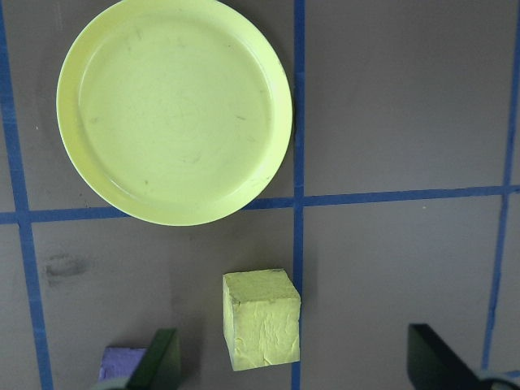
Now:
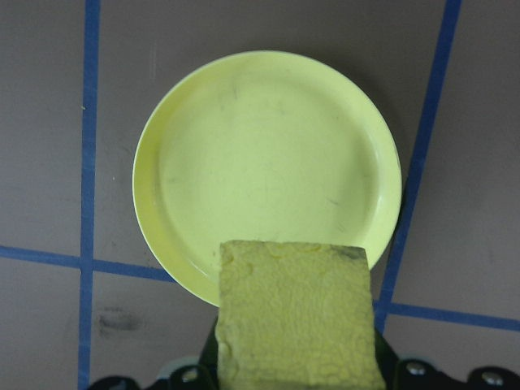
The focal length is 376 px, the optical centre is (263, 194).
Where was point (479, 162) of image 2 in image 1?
[344, 69]
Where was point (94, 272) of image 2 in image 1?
[33, 224]
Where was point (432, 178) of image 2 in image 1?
[313, 86]
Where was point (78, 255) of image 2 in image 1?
[13, 210]
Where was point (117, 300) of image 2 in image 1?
[61, 247]
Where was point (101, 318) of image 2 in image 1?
[48, 268]
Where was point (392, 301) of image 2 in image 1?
[305, 194]
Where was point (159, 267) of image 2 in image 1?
[98, 205]
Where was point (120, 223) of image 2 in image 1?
[51, 170]
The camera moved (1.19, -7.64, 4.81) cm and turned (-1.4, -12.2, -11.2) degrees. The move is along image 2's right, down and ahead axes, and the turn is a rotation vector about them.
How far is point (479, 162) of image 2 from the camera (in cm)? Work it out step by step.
Same point in image 1: (344, 69)
Lens distortion: small
Corrected for the turn = (344, 69) rotated by (1.4, 12.2, 11.2) degrees = (461, 76)
Shift in y = 76 − 162 = -86 px
Pixels from centre = 76 − 194 = -118 px
Depth = (focal length × move down − pixels from centre × move ahead) ÷ shift = (376 × (-7.64) − (-118) × 4.81) ÷ (-86) = (-2872.64 − (-567.58)) ÷ (-86) = -2305.06 ÷ (-86) = 26.8 cm
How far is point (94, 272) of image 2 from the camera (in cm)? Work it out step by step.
Same point in image 1: (33, 224)
Lens distortion: small
Corrected for the turn = (33, 224) rotated by (1.4, 12.2, 11.2) degrees = (131, 179)
Shift in y = 179 − 272 = -93 px
Pixels from centre = 179 − 194 = -15 px
Depth = (focal length × move down − pixels from centre × move ahead) ÷ shift = (376 × (-7.64) − (-15) × 4.81) ÷ (-93) = (-2872.64 − (-72.15)) ÷ (-93) = -2800.49 ÷ (-93) = 30.1 cm
